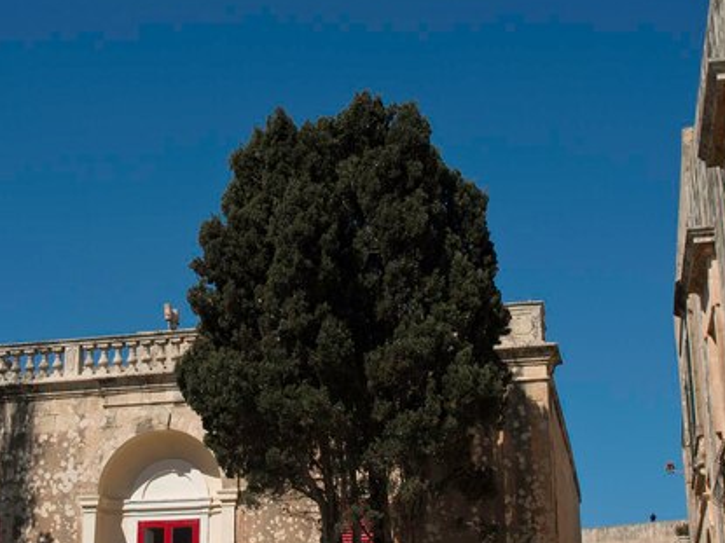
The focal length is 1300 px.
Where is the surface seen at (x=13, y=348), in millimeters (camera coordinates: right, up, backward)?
(-6053, -1330, -22308)

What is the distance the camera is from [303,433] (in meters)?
17.1

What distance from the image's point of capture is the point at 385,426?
16874 millimetres

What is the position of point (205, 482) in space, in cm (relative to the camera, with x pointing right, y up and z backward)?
(-260, -349, -2135)

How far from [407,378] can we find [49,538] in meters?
7.59

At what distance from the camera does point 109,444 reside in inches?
840

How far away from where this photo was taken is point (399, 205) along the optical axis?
1778 centimetres

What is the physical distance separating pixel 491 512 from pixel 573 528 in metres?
8.26

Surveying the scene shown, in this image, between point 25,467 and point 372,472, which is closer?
point 372,472

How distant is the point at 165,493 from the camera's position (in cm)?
2154

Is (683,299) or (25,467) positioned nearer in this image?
(683,299)

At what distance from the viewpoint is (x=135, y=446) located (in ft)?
70.4

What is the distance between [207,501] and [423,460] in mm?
5527

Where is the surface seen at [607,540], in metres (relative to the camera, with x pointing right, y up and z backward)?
(6.73, -7.41, -35.99)

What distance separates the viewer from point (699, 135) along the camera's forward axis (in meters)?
12.2

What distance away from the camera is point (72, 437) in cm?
2151

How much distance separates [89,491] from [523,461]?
7.05 m

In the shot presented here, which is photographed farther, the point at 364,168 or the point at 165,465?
the point at 165,465

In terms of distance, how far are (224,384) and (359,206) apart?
3.20 metres

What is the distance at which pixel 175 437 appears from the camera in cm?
2152

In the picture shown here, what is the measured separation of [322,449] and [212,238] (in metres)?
3.42
